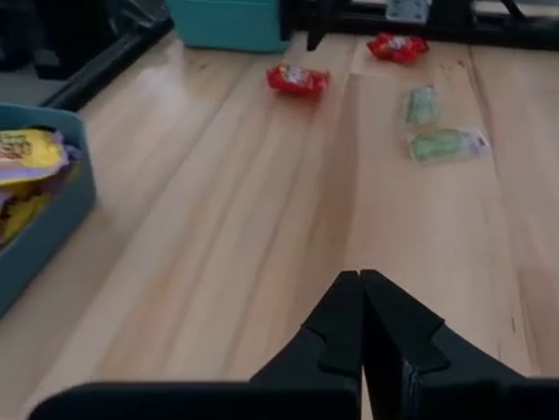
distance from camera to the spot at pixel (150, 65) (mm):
494
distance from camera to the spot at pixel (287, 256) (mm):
275
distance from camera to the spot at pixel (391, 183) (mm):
326
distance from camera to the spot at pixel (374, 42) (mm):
505
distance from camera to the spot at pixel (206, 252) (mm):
281
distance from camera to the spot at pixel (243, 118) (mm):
404
